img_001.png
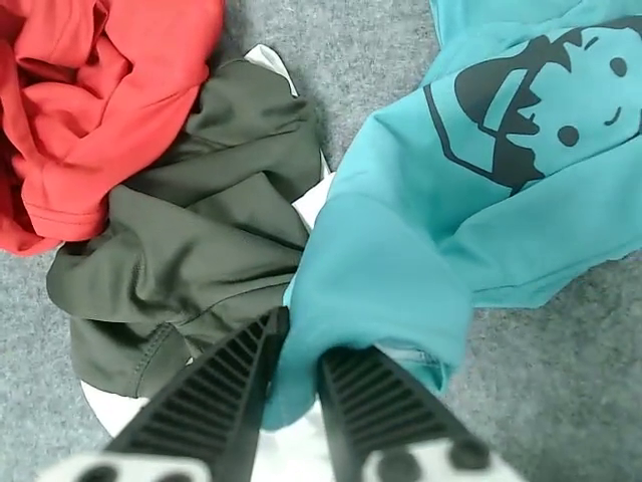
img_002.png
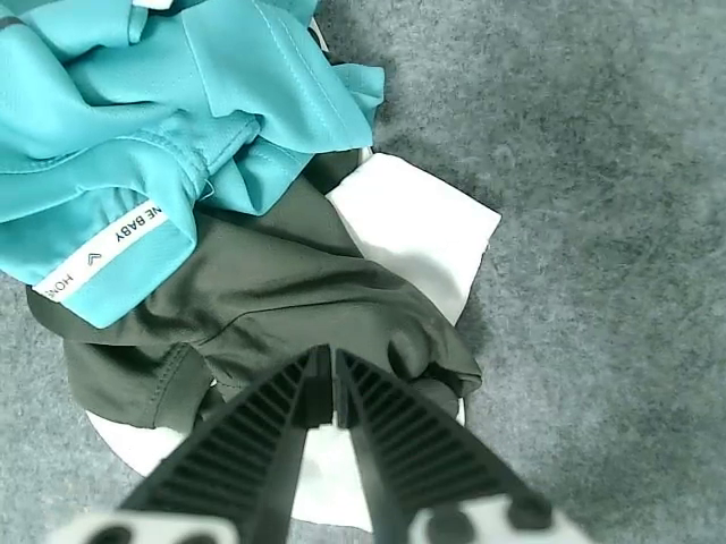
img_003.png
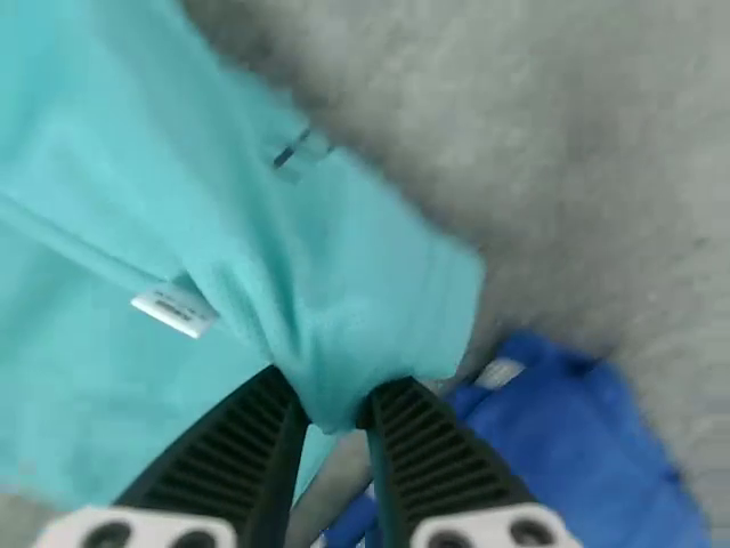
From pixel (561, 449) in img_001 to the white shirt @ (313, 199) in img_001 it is 0.19 m.
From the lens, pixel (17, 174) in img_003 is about 0.16 m away.
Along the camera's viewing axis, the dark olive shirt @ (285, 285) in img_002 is 0.22 m out.
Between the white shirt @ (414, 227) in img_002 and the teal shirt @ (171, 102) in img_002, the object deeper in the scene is the white shirt.
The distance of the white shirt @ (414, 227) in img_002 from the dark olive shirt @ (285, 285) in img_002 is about 0.07 m.
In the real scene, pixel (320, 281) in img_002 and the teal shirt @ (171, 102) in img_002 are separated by 0.09 m, point to point.
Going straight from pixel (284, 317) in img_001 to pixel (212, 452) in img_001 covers 0.05 m.
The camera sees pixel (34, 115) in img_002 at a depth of 0.17 m.
